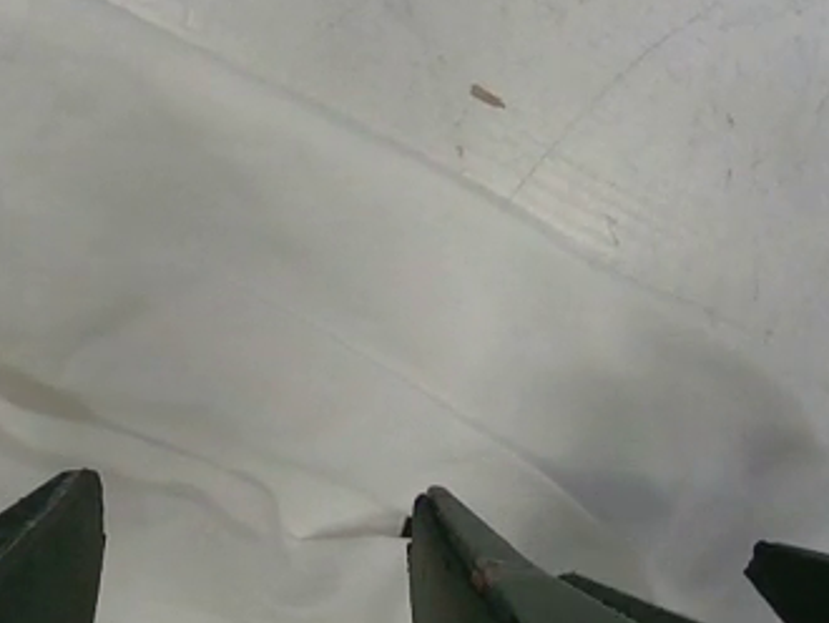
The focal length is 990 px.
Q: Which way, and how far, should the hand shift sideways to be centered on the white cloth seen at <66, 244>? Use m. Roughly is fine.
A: 0.05 metres to the left
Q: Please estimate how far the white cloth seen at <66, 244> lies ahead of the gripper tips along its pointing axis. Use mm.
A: 109 millimetres
